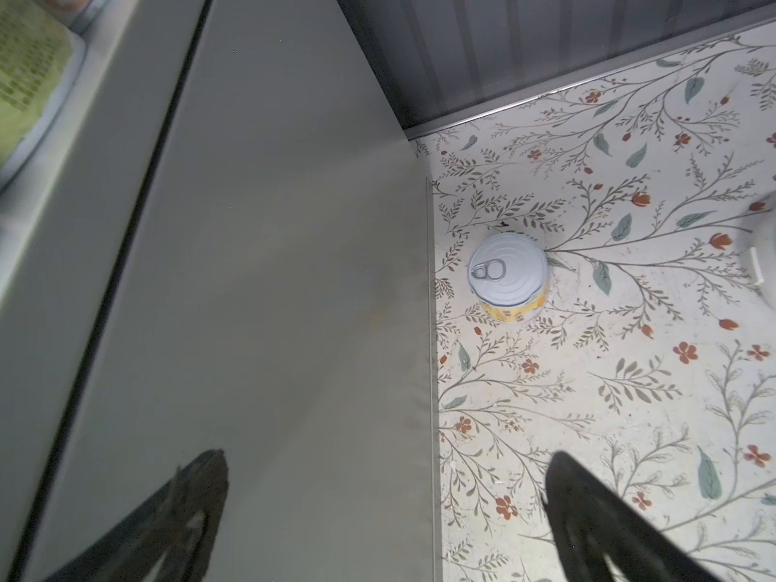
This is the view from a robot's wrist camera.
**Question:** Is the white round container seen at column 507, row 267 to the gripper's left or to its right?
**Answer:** Pretty sure it's right.

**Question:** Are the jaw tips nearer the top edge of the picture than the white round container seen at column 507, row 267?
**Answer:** No.

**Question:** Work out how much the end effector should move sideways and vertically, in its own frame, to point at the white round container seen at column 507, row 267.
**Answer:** It's 12.4 cm right and 4.5 cm down in the gripper's frame.

